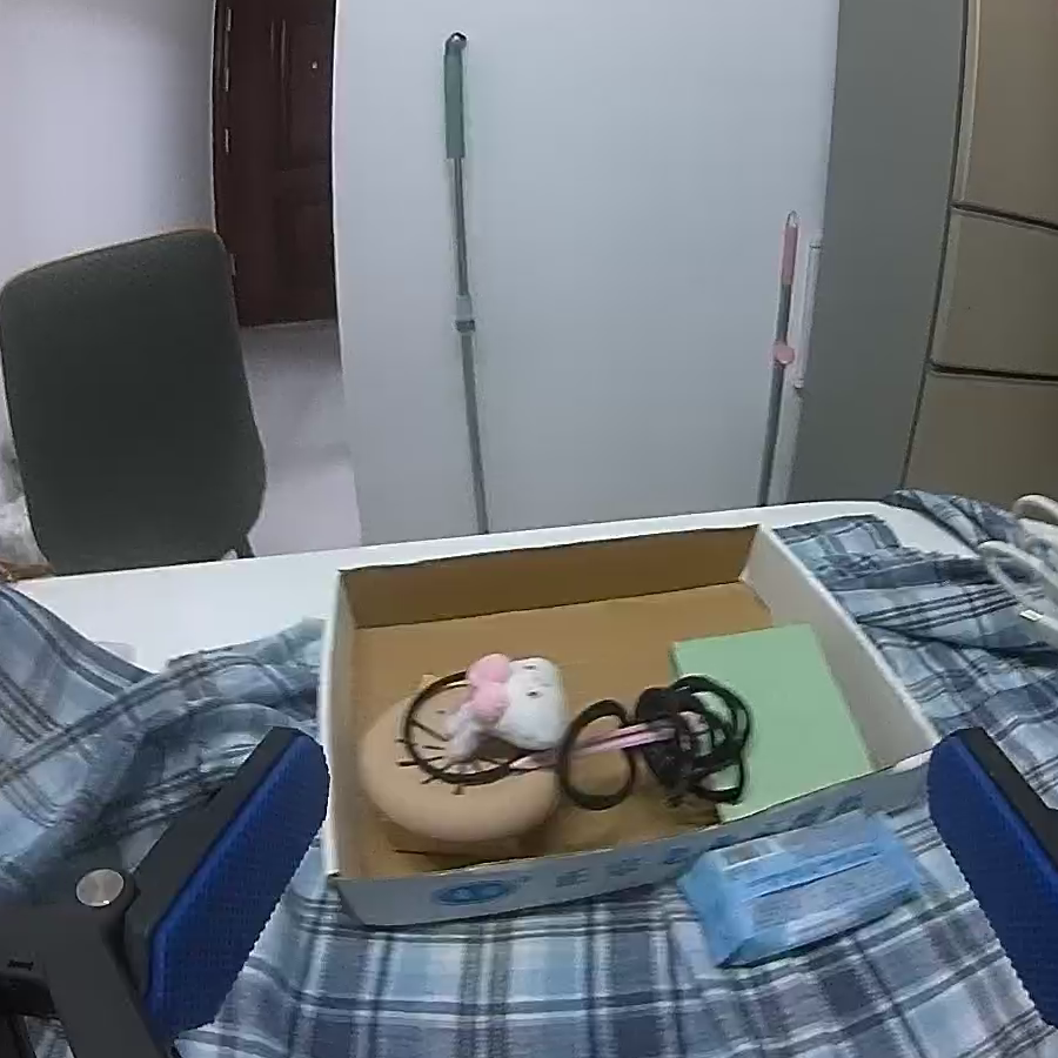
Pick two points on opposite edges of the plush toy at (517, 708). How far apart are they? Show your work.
True span ≈ 4.0 cm
Edges: (457, 708), (566, 708)
Apparent span = 566 - 457 = 109 px
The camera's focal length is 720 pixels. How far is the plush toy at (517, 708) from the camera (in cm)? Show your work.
Distance = focal length * true span / apparent span = 720 * 4.0 / 109 = 26.4 cm
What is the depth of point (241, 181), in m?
3.229
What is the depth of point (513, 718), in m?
0.250
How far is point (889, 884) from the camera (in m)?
0.236
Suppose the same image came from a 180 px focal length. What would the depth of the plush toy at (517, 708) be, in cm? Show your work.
Distance = focal length * true span / apparent span = 180 * 4.0 / 109 = 6.6 cm
